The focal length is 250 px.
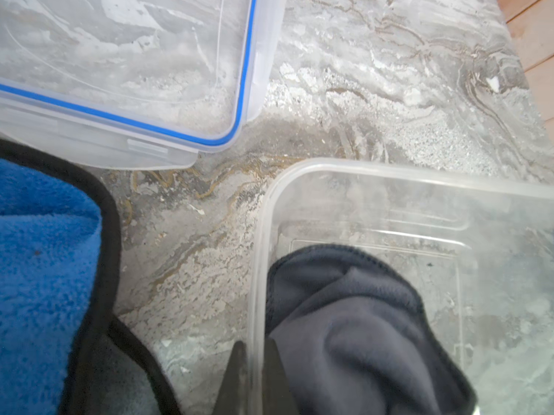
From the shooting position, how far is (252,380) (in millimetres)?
73

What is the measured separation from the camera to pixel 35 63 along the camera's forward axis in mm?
123

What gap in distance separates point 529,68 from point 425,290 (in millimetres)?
362

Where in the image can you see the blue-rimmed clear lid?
(244, 60)

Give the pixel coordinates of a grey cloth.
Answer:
[353,330]

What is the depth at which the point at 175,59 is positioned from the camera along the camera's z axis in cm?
15.3

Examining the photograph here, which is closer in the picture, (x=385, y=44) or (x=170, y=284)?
(x=170, y=284)

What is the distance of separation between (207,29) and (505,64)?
337mm

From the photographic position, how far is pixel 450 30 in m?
0.273

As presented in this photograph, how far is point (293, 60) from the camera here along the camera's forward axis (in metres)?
0.189

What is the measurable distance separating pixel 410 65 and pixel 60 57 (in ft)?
0.882

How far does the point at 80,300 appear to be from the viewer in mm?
80

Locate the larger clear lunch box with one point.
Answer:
[410,176]

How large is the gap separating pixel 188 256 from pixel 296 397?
84 millimetres

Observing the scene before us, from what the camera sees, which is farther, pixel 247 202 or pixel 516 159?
pixel 516 159

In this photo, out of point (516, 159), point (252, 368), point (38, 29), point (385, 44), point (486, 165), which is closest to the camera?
point (252, 368)

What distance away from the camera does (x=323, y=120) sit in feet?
0.628

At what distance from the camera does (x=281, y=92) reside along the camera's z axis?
181 millimetres

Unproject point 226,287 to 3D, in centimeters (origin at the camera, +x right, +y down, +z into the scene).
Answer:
(-3.0, 4.4, 14.5)

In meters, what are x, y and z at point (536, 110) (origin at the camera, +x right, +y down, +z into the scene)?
(0.300, -0.105, 0.315)
